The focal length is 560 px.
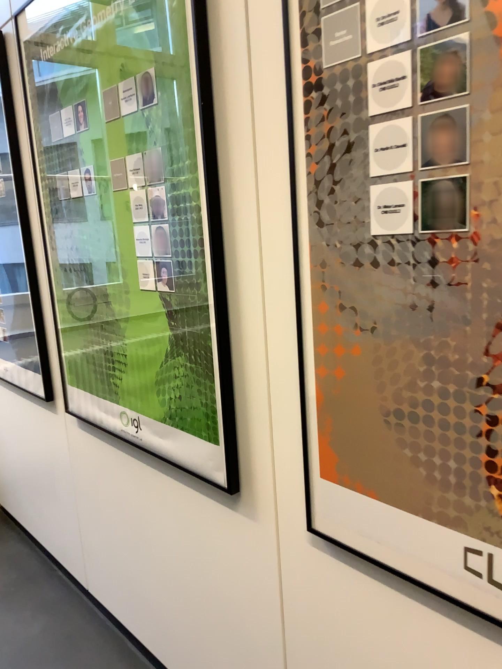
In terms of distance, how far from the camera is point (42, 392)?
2168 mm

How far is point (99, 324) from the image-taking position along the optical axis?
5.42ft

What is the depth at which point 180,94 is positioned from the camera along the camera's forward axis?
46.5 inches

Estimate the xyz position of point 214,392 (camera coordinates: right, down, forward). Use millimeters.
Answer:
(-79, 145, 1243)

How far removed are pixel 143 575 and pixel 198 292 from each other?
3.45 ft

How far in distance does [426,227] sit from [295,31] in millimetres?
407

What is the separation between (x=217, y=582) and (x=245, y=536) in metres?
0.23

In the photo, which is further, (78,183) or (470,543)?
(78,183)

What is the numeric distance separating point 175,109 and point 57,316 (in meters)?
0.98

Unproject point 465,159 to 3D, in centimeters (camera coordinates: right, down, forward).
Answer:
(29, -22, 74)

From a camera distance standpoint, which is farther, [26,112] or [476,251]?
[26,112]

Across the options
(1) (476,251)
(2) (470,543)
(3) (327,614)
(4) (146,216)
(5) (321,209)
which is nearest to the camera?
(1) (476,251)

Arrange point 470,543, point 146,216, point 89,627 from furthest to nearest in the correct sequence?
point 89,627
point 146,216
point 470,543

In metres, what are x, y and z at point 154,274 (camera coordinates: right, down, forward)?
(-0.24, -0.13, 1.37)

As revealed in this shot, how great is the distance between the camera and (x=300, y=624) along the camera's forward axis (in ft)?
3.97

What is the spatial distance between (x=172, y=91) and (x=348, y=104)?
49 centimetres

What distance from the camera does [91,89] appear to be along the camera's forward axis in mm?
1453

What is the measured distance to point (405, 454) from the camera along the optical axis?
0.90 meters

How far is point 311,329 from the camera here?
3.35 feet

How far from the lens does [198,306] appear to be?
1.27m

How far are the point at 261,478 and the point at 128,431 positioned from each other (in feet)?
1.82

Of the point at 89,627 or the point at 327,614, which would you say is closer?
the point at 327,614

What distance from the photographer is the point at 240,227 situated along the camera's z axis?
1.14 metres
